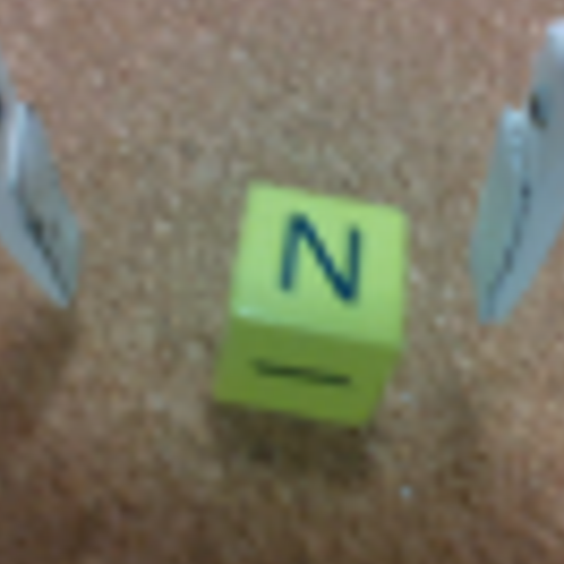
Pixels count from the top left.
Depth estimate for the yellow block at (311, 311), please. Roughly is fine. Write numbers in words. Seven inches
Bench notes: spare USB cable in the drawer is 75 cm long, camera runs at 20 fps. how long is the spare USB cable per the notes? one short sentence The spare USB cable is 75 cm long.
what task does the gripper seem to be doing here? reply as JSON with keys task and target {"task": "lining up to grasp", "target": "yellow-green lettered block"}
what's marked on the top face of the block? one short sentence The top face has a dark letter that reads as N.
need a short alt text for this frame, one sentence A yellow-green lettered block sits on a speckled brown surface between two pale gripper fingers.
